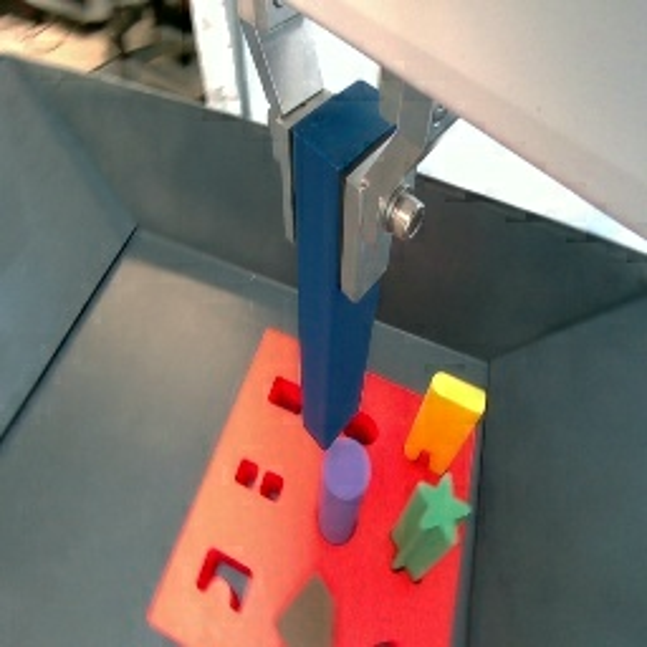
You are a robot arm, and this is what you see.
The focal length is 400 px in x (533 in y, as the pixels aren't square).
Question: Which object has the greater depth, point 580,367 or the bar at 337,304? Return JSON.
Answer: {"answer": "point 580,367"}

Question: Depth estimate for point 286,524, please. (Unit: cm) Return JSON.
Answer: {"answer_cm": 34.6}

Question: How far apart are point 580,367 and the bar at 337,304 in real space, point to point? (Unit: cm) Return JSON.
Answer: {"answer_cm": 34.3}

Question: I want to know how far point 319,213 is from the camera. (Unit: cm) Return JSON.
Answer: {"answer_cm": 13.3}

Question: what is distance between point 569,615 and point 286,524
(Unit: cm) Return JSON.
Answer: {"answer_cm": 23.0}

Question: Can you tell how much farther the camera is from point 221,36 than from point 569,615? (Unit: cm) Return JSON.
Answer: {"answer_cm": 13.2}

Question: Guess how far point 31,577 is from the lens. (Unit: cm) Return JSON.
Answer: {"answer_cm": 36.8}

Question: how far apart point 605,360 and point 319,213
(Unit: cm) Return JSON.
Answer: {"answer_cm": 36.9}

